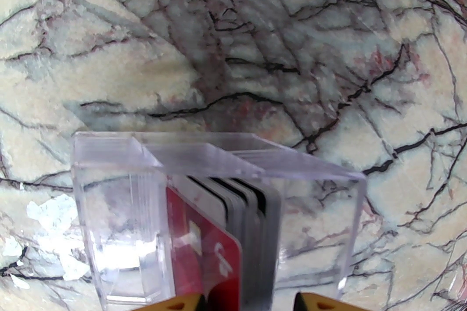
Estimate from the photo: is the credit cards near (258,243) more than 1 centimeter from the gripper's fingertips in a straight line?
yes
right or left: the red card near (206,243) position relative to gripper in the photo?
left
